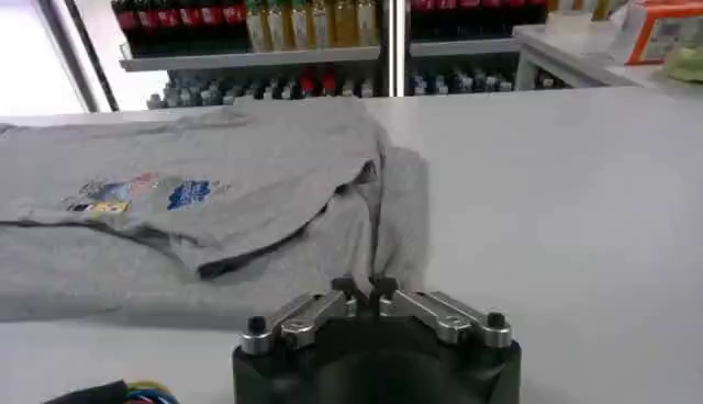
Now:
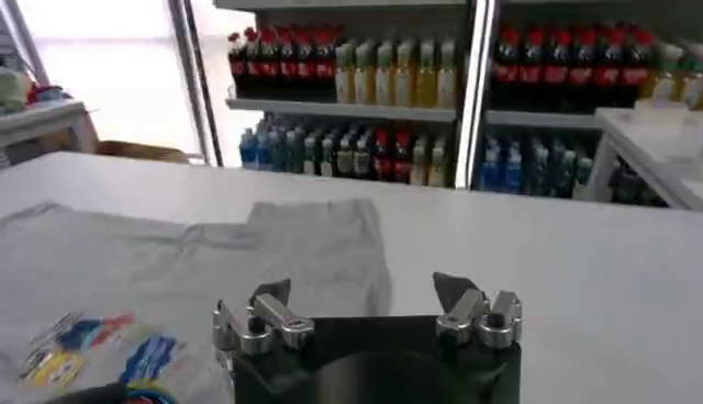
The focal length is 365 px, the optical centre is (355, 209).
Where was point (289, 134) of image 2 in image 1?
[204, 94]
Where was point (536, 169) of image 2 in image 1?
hidden
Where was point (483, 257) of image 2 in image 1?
[454, 143]
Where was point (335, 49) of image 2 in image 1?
out of view
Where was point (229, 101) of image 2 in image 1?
[124, 62]
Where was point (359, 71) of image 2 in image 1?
[272, 13]
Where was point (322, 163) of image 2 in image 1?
hidden
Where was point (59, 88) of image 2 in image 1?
out of view
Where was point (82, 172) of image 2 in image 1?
out of view
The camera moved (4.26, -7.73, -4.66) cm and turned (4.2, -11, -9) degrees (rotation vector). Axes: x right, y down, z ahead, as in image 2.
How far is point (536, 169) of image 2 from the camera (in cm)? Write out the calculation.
Match in image 1: hidden, so can't triangulate
Depth by eye ≈ 124.2 cm
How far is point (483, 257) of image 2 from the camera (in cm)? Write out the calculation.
Match in image 1: (454, 143)
Lens distortion: small
Without the rotation = (454, 143) rotated by (-4.2, 11, 9) degrees = (541, 189)
Shift in y = 189 - 257 = -68 px
Pixels from centre = 189 - 209 = -20 px
Depth = (focal length × move down - pixels from centre × move ahead) / shift = (365 × (-7.73) - (-20) × (-4.66)) / (-68) = (-2821.45 - 93.2) / (-68) = -2914.65 / (-68) = 42.9 cm
